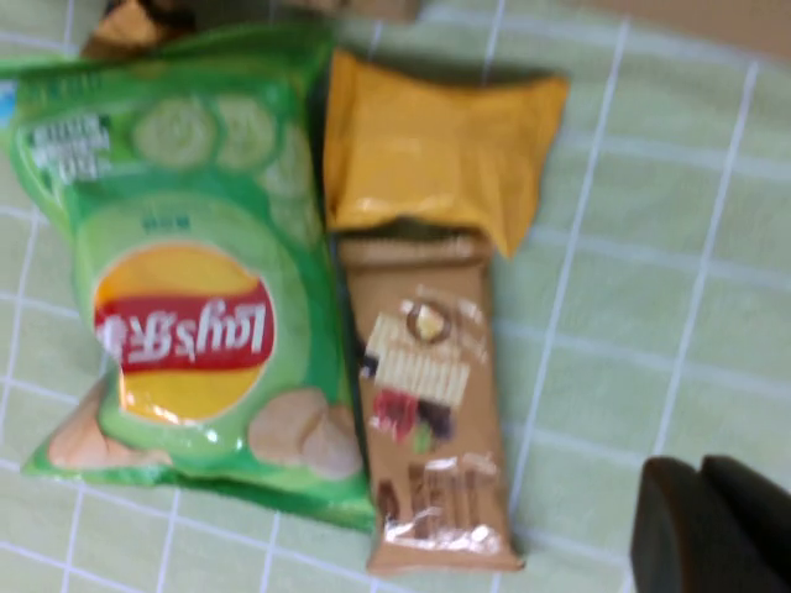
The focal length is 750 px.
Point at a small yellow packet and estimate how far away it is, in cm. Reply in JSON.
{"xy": [429, 153], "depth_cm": 28.6}
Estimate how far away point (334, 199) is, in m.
0.296
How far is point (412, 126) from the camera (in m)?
0.288
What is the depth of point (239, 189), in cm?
26.4
